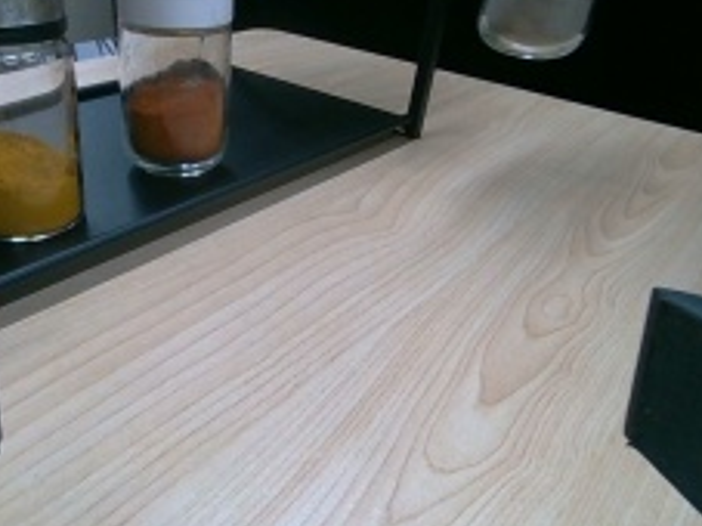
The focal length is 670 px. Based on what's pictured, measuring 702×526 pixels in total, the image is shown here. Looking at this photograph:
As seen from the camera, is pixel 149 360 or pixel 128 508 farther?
pixel 149 360

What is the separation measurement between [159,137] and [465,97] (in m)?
0.37

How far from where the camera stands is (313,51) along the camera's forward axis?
766mm

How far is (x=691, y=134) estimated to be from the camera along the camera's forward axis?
642mm

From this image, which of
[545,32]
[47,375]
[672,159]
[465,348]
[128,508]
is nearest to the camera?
[128,508]

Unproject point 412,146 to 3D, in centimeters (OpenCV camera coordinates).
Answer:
(4.4, -8.8, 52.5)

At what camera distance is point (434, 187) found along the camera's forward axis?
1.518ft

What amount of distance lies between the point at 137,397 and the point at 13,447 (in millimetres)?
48

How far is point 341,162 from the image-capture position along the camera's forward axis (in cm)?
47.8

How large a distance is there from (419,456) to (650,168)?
390 millimetres

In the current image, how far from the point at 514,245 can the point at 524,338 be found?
94mm

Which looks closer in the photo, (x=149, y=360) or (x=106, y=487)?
(x=106, y=487)

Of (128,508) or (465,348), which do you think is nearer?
(128,508)

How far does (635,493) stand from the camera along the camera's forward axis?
9.77 inches

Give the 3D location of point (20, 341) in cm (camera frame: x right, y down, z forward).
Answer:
(-13.6, 3.3, 25.9)

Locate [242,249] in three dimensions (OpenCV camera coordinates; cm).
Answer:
(-5.8, -0.7, 35.2)

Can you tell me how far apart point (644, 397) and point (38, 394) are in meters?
0.21

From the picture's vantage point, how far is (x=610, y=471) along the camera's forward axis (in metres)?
0.26

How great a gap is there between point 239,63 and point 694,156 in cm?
41.0

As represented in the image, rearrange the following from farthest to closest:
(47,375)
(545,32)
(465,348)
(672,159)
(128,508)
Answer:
(672,159)
(545,32)
(465,348)
(47,375)
(128,508)

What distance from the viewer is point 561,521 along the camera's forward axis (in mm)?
231

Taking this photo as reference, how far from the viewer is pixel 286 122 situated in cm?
50.2

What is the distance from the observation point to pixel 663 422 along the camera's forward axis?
0.333 feet
